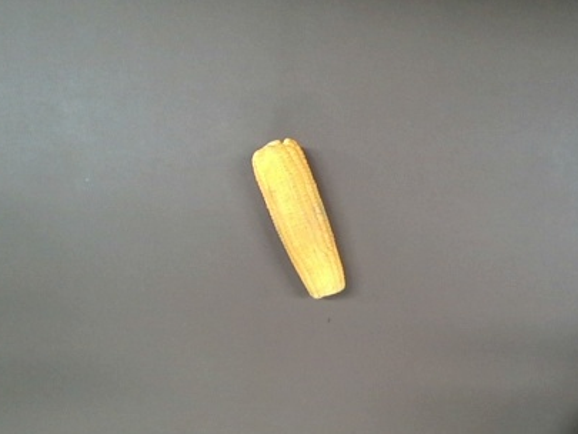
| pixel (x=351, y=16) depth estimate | 551 millimetres |
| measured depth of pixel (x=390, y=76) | 549 millimetres |
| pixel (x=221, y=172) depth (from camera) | 568 millimetres |
